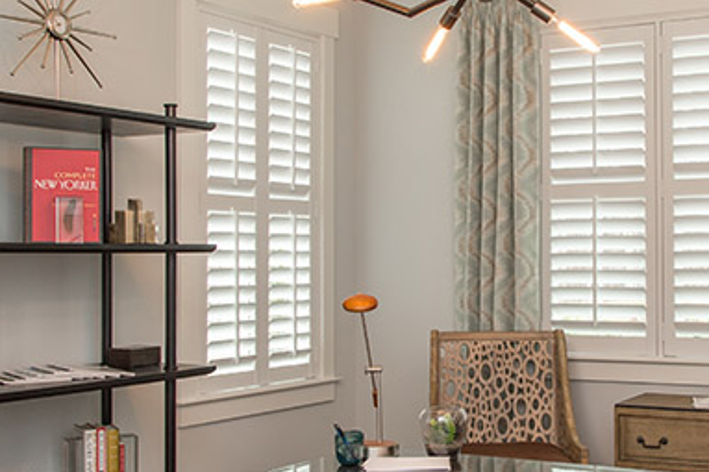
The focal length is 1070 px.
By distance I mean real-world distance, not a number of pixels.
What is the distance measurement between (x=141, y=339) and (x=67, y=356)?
1.20 ft

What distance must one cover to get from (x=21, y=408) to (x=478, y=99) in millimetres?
2474

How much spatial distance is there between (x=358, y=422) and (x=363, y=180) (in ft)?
4.05

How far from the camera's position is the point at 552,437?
458cm

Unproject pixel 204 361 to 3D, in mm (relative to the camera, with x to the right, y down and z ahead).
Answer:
(-623, 537, 4613)

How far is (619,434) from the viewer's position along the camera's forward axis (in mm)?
4329

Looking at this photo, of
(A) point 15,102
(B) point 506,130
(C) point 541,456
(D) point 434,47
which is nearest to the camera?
(D) point 434,47

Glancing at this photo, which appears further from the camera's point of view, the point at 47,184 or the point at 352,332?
the point at 352,332

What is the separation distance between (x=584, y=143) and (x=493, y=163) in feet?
1.43

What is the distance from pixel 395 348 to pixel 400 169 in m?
0.90

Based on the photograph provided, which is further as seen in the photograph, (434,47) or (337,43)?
(337,43)

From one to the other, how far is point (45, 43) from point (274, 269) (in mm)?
1430

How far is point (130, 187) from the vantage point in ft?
14.2

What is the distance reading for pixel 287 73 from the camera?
16.7 ft

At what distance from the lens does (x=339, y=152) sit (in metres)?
5.40

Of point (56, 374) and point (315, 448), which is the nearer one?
point (56, 374)

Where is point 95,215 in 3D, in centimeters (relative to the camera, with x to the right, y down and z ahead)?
(-90, -6, 393)

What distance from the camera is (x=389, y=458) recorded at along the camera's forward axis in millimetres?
3077

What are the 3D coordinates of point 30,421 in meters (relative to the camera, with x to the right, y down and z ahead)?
(-1.14, 0.66, 3.93)

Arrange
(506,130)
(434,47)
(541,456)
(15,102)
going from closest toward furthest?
(434,47)
(15,102)
(541,456)
(506,130)

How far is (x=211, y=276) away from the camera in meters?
4.64

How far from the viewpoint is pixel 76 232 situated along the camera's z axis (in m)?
3.84

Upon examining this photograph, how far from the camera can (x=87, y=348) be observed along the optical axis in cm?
414
